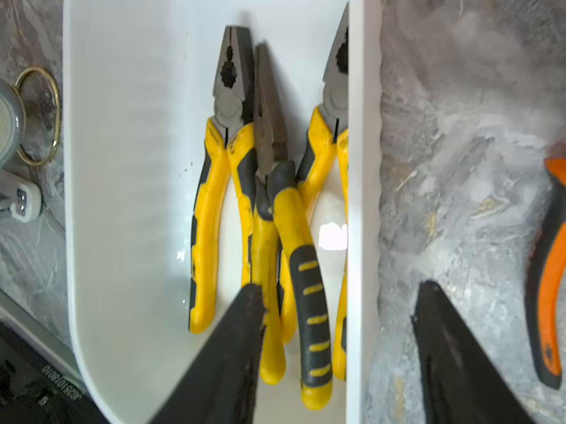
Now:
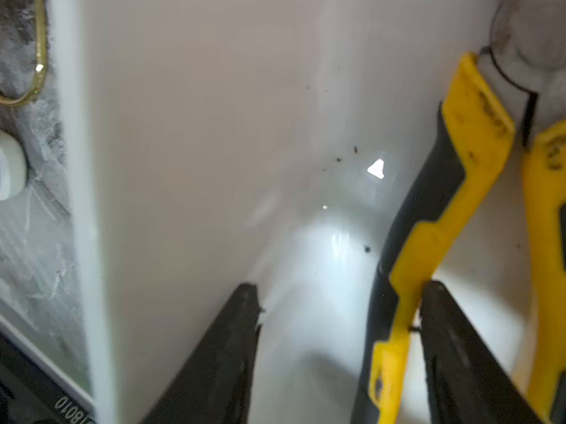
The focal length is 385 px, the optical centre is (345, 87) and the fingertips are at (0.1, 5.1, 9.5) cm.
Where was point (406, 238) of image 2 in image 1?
[198, 193]
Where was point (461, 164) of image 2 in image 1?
[213, 162]
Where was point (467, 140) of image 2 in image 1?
[214, 153]
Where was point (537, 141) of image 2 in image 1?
[228, 144]
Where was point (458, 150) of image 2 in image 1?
[212, 157]
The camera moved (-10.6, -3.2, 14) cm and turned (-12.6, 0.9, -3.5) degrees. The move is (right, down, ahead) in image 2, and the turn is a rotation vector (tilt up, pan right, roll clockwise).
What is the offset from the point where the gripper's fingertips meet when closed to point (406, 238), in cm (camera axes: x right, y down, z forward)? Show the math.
In image 1: (198, 193)
Lens distortion: small
Without the rotation = (198, 193) rotated by (12.6, -0.9, 3.5) degrees = (192, 97)
Shift in x = 192 - 406 = -214 px
Pixels from centre = 192 - 345 = -153 px
Depth = (focal length * move right - pixels from centre * move ahead) / shift = (385 * (-10.6) - (-153) * 14) / (-214) = (-4081 - (-2142)) / (-214) = -1939 / (-214) = 9.1 cm
Right of the camera ≈ 1.4 cm
Down from the camera ≈ 3.3 cm
From the fingertips = (right, down, depth) - fingertips = (1.4, 3.3, 9.1) - (0.1, 5.1, 9.5) = (1.3, -1.8, -0.4) cm
Between the fingers? maybe
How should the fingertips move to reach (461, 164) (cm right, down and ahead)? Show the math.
In image 1: (213, 162)
Lens distortion: small
Without the rotation = (213, 162) rotated by (12.6, -0.9, 3.5) degrees = (207, 68)
Shift in x = 207 - 461 = -254 px
Pixels from centre = 207 - 345 = -138 px
Depth = (focal length * move right - pixels from centre * move ahead) / shift = (385 * (-10.6) - (-138) * 14) / (-254) = (-4081 - (-1932)) / (-254) = -2149 / (-254) = 8.5 cm
Right of the camera = (x - centre x) * depth / focal length = (461 - 345) * 8.5 / 385 = 2.6 cm
Down from the camera = (y - centre y) * depth / focal length = (164 - 87) * 8.5 / 385 = 1.7 cm
From the fingertips = (right, down, depth) - fingertips = (2.6, 1.7, 8.5) - (0.1, 5.1, 9.5) = (2.5, -3.4, -1.0) cm
Between the fingers? no
